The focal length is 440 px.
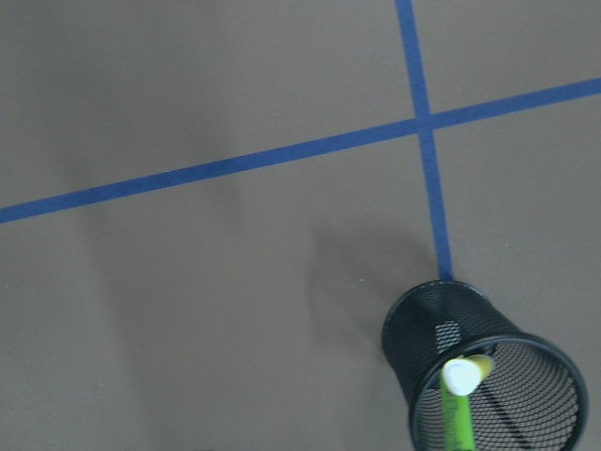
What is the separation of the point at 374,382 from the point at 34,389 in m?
0.25

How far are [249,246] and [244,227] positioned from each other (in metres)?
0.01

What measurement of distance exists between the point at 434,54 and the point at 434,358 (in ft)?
0.61

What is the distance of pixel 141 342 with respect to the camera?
0.31 meters

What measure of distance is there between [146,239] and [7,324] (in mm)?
121

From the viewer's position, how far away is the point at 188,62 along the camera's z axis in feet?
0.91

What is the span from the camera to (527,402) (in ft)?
0.86

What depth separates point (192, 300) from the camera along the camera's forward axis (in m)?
0.31

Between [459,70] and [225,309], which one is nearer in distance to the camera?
[459,70]

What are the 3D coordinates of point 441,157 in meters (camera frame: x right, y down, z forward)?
(0.094, -0.046, 0.289)

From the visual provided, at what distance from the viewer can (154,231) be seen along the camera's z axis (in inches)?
11.76

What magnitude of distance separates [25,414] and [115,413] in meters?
0.07

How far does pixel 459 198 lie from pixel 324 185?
9.2 cm

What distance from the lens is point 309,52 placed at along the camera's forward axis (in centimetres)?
27.7

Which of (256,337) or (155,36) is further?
(256,337)

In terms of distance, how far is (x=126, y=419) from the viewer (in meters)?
0.33

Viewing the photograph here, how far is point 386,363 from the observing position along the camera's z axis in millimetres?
316

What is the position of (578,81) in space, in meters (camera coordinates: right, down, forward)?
(0.180, -0.095, 0.281)

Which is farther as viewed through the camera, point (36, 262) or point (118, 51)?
point (36, 262)

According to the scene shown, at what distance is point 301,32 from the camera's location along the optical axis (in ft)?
0.90

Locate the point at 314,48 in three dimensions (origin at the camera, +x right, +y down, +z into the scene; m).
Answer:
(0.009, -0.114, 0.277)
